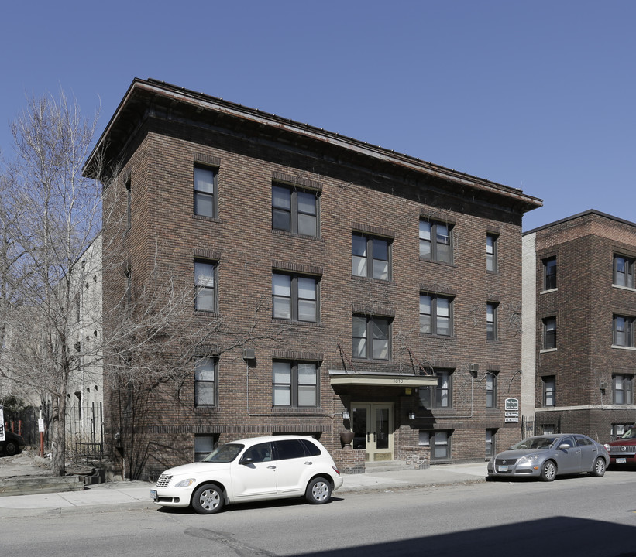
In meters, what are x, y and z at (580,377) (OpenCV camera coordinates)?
(12.23, 4.64, 32.16)

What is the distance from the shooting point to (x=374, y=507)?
49.8 feet

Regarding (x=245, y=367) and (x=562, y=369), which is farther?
(x=562, y=369)

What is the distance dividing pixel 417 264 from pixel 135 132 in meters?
11.2

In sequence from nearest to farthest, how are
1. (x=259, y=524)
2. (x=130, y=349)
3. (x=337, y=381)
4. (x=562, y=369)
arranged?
(x=259, y=524) → (x=130, y=349) → (x=337, y=381) → (x=562, y=369)

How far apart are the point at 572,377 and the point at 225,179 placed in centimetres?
1999

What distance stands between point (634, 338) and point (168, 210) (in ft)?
80.4

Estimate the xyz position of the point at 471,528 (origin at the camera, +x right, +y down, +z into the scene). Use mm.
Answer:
(2701, 4413, 12156)

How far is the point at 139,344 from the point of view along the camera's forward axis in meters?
19.2

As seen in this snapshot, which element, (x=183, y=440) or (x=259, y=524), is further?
(x=183, y=440)

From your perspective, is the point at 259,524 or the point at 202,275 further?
the point at 202,275

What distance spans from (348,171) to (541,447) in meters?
11.3

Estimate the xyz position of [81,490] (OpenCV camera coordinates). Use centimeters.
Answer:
(-606, 543, 1770)

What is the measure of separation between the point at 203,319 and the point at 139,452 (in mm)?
4281

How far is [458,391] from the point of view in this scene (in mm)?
26703

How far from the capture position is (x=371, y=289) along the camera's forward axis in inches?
975

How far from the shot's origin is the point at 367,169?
25.3 metres

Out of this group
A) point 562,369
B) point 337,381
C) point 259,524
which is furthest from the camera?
point 562,369

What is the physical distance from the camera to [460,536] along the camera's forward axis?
1141 cm

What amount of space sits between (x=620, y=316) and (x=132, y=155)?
24.4 m

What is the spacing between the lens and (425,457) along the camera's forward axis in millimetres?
24359

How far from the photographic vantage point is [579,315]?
32.7 m

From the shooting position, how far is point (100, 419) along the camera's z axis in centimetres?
2553
